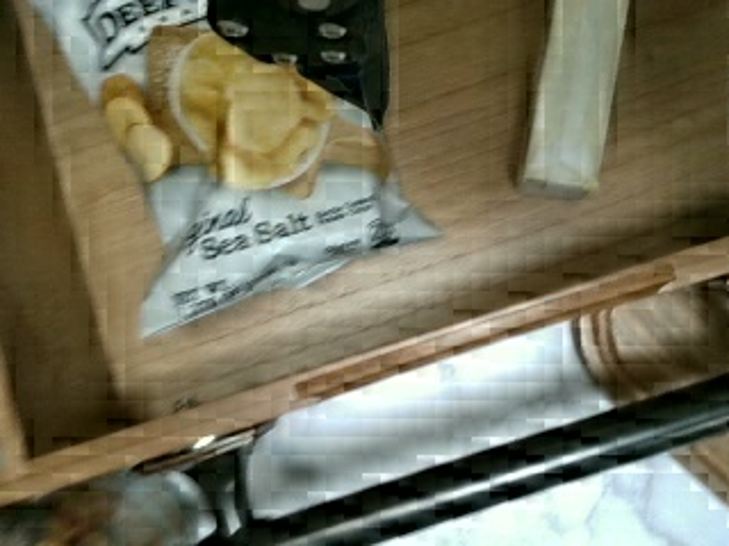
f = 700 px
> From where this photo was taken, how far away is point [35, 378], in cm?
27.6 centimeters.
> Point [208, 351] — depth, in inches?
13.1 inches.
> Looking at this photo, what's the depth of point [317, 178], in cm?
29.1 centimeters.
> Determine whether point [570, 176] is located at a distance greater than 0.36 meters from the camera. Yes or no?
No.
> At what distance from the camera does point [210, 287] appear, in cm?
29.0 centimeters.
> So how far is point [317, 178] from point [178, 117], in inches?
2.4 inches.
